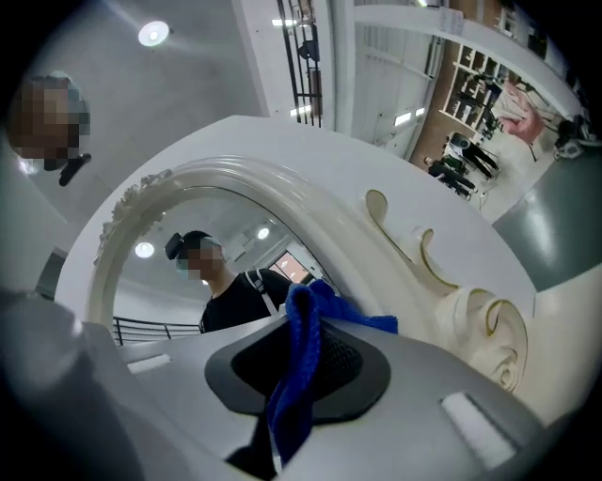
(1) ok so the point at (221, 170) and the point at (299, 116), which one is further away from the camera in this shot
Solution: Farther: the point at (299, 116)
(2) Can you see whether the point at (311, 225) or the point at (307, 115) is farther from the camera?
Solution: The more distant is the point at (307, 115).
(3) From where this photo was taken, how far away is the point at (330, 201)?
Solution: The point at (330, 201) sits about 4.8 inches away.
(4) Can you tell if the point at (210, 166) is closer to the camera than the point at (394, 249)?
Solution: no
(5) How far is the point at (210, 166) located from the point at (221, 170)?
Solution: Just about 1.4 inches.
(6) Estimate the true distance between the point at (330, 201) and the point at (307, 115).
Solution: Around 134.2 inches.
